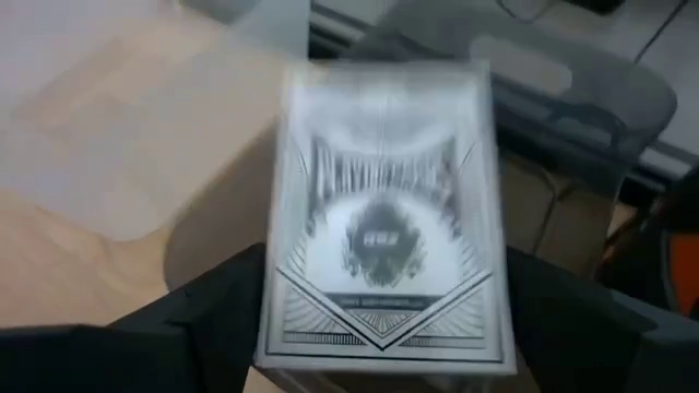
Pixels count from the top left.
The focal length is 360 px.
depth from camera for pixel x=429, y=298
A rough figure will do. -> Roughly 3 in from the viewpoint.
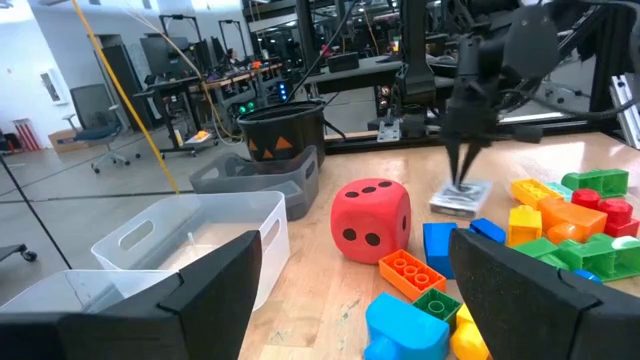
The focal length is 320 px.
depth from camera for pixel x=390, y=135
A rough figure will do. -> Roughly 30 in from the viewpoint.
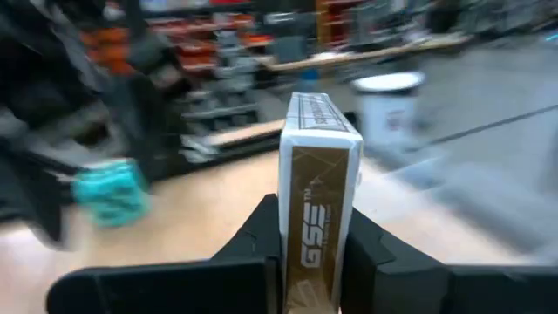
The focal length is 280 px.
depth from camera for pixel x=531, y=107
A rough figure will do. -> Roughly 114 in from the viewpoint.
